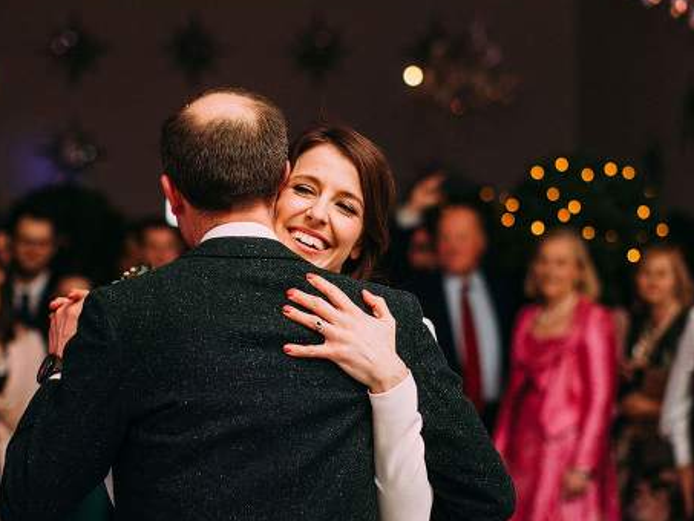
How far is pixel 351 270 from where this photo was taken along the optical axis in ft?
9.08

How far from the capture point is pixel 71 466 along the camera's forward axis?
6.27 feet

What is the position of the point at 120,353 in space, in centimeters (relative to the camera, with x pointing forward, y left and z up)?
(189, 31, -13)

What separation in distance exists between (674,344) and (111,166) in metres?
7.87

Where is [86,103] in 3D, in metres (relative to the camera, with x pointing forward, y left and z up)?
(12.69, 2.42, 1.46)

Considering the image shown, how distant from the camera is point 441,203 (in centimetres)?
668

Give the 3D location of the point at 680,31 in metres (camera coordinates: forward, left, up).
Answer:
(10.25, -2.51, 1.72)

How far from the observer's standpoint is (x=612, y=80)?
1194cm

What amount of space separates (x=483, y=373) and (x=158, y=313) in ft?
13.9

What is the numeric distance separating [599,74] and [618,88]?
549 mm

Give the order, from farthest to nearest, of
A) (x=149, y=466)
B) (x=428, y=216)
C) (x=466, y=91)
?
1. (x=466, y=91)
2. (x=428, y=216)
3. (x=149, y=466)

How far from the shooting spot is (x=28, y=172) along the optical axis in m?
12.6

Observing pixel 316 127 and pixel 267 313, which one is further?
pixel 316 127

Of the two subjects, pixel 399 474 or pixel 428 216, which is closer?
pixel 399 474

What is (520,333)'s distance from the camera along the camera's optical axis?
5.77 metres

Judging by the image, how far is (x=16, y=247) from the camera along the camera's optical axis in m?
6.87

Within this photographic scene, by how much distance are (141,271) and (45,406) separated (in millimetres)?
302

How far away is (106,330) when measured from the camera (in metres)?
1.88

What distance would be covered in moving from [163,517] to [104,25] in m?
11.2

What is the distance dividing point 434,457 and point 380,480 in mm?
104

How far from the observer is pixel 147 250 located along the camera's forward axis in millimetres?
6868

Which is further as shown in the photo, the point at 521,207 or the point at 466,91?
the point at 466,91

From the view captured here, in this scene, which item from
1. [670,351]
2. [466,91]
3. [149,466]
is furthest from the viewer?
[466,91]
